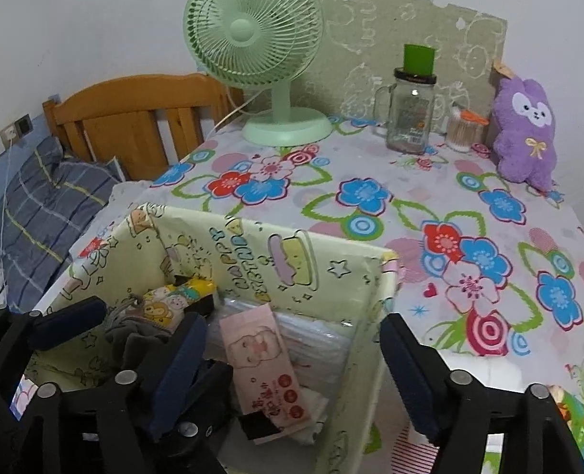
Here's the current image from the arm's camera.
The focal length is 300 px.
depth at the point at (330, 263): 18.1 cm
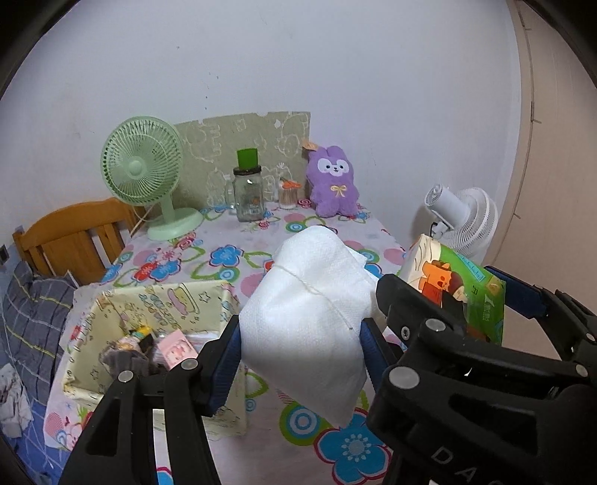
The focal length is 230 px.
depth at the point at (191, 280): 39.8 cm
